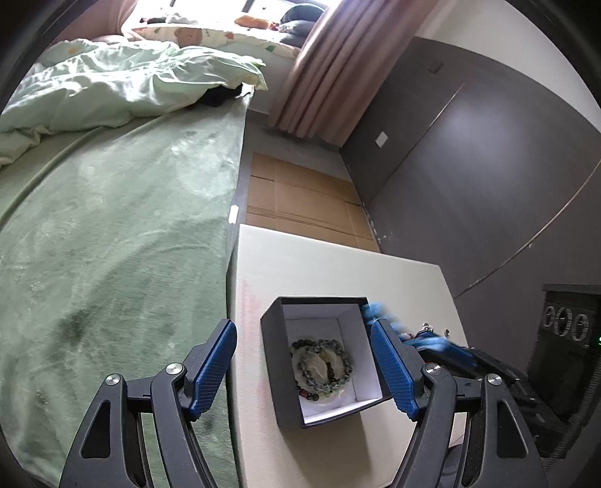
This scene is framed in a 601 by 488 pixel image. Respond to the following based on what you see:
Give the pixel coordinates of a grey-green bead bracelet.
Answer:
[321, 366]

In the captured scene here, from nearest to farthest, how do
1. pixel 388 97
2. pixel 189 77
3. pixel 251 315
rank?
pixel 251 315 < pixel 189 77 < pixel 388 97

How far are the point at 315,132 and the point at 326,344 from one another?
158.9cm

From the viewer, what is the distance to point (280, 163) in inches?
48.68

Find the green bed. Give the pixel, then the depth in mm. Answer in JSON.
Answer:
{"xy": [112, 243], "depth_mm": 196}

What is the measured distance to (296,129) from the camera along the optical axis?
54.72 inches

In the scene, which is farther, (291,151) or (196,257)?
(291,151)

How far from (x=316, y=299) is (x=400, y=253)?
905 millimetres

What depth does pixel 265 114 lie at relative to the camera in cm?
136.5

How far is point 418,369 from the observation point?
0.244ft

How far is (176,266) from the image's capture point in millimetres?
225

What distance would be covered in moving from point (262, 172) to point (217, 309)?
102.8 cm

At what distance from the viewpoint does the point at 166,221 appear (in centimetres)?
24.6

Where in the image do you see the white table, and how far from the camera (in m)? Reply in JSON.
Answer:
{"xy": [319, 270], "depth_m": 0.309}

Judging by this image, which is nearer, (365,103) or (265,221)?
(265,221)

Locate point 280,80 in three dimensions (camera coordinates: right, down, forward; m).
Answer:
(-0.141, -1.179, 1.167)

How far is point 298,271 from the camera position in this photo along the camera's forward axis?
0.961 ft

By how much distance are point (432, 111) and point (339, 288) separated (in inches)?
43.51

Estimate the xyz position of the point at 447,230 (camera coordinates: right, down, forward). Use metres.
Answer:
(0.569, -0.120, 0.775)

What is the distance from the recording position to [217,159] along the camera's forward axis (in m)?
0.364

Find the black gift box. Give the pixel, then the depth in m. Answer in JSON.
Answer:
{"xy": [274, 360], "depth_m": 0.192}
